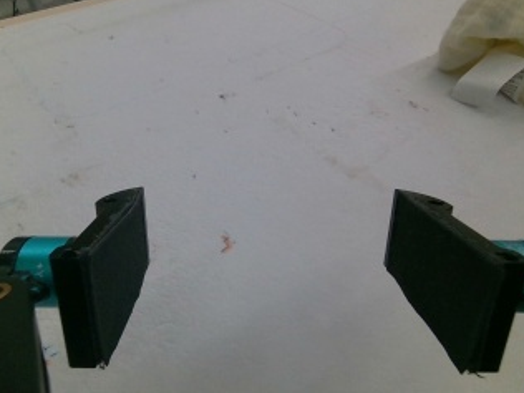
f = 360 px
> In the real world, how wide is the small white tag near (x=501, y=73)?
about 4.4 cm
